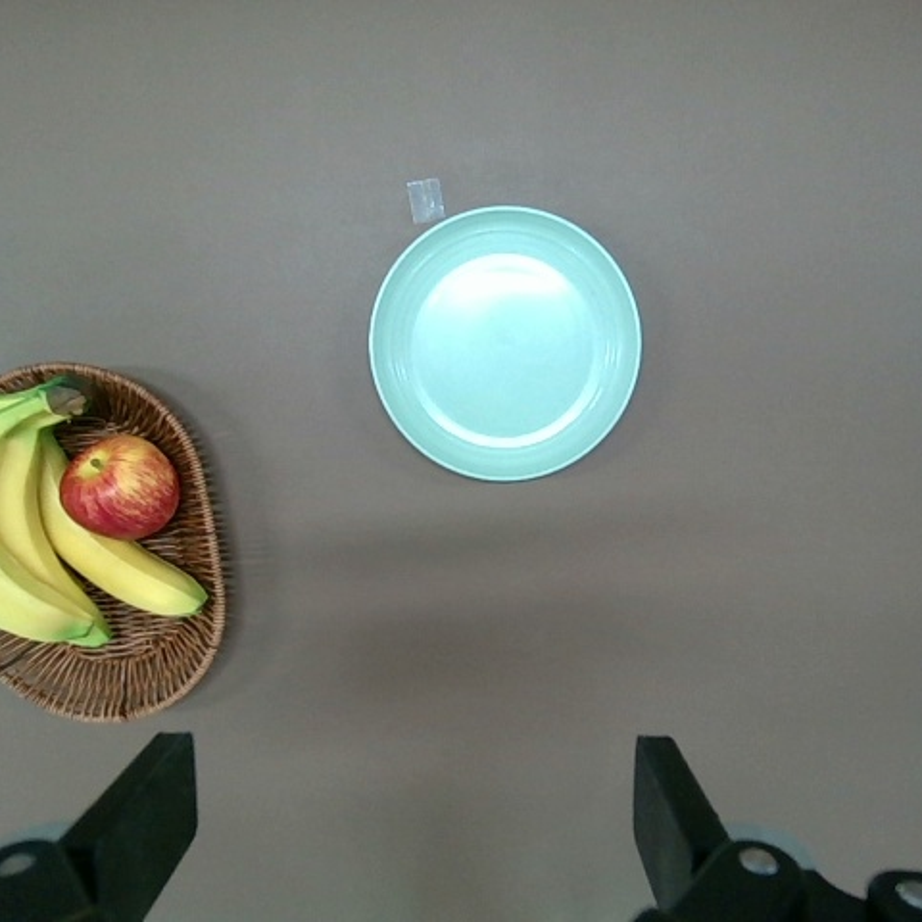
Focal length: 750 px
Q: Along the approach axis, how far is the mint-green plate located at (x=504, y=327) ahead of the jaws, in cm? Just the number.
A: 41.0
Q: From the wrist camera view, is the red-yellow apple on the gripper's left side?
A: Yes
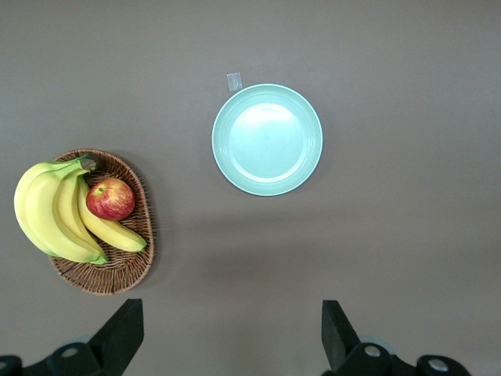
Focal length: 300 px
Q: Along the approach axis, how far is the red-yellow apple ahead of the jaws, in cm? Just the number.
A: 36.2
Q: From the wrist camera view, is the mint-green plate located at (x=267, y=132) on the gripper's left side?
A: No
